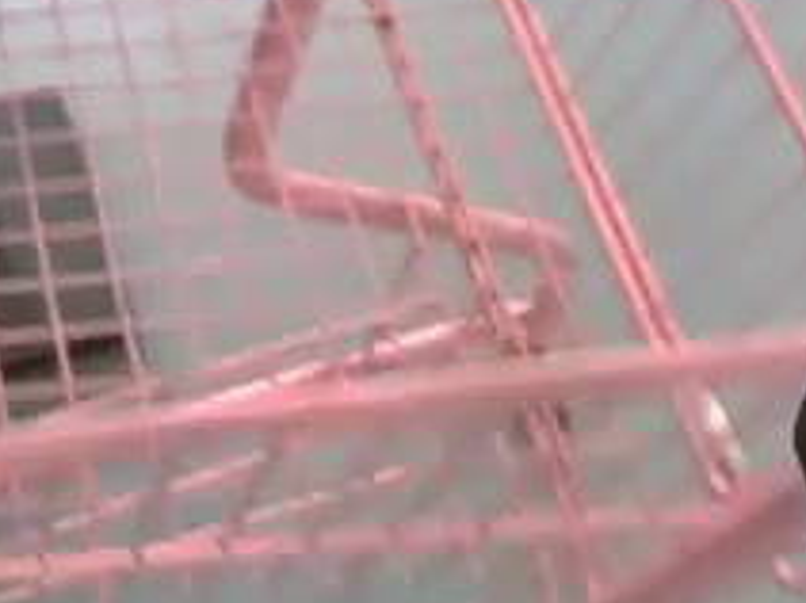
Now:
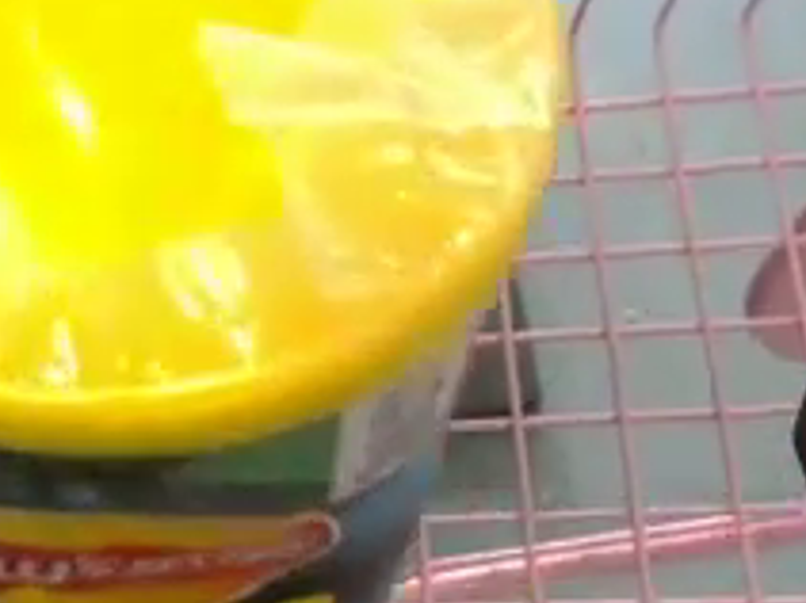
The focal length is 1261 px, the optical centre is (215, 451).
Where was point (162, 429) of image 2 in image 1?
out of view
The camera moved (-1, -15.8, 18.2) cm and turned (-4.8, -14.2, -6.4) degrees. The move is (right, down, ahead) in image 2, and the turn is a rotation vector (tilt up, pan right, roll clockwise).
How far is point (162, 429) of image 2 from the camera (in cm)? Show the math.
Match in image 1: out of view, so can't triangulate
Estimated depth ≈ 8.9 cm
